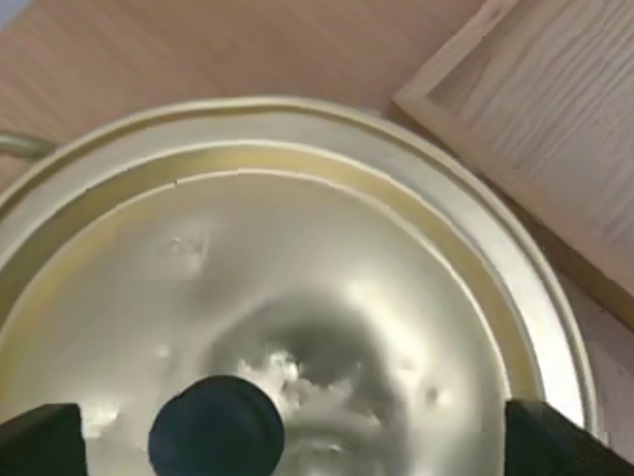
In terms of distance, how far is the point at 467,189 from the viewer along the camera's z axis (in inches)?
7.26

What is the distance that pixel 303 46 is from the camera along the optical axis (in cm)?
28.4

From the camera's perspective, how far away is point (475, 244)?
0.596 feet

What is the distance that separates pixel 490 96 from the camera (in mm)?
259

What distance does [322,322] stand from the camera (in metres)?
0.18

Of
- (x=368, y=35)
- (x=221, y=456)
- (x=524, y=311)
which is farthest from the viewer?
(x=368, y=35)

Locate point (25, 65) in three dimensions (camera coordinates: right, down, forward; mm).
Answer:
(-113, -67, 298)

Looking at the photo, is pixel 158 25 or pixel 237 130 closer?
pixel 237 130

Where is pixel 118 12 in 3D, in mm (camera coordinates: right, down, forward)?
(-77, -89, 298)

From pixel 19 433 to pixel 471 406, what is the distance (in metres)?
0.10

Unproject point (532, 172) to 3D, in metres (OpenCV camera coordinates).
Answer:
(0.074, -0.023, 0.251)

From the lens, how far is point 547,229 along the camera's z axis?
0.23 metres

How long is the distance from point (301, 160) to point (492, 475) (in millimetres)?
91

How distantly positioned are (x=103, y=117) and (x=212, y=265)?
4.78 inches

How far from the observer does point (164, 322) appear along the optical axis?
0.19 metres

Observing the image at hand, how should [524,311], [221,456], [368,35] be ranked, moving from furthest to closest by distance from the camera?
[368,35] → [524,311] → [221,456]

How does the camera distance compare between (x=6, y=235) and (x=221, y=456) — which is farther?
(x=6, y=235)

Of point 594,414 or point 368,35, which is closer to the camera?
point 594,414

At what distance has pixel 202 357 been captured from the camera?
7.24 inches

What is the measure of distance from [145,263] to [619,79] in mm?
174

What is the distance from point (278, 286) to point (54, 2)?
0.601 feet

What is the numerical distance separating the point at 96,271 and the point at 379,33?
0.479 feet

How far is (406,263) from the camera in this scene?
0.18 m
